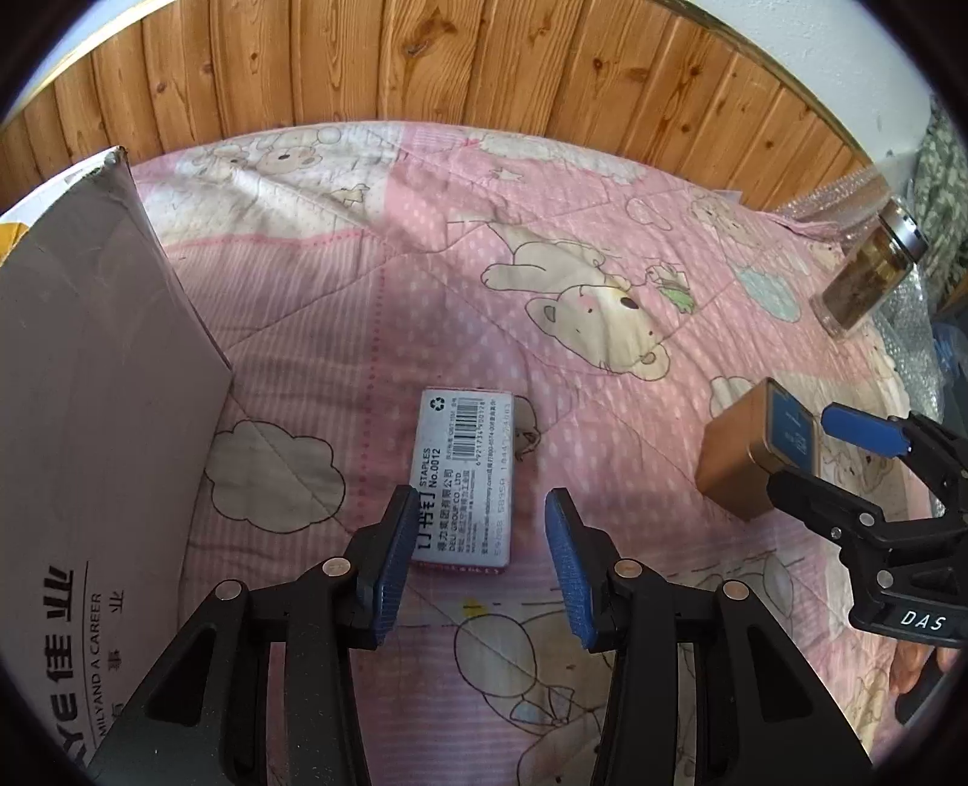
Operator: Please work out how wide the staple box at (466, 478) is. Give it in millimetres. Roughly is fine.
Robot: 35 millimeters
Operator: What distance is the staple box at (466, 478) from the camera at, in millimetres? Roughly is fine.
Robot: 127 millimeters
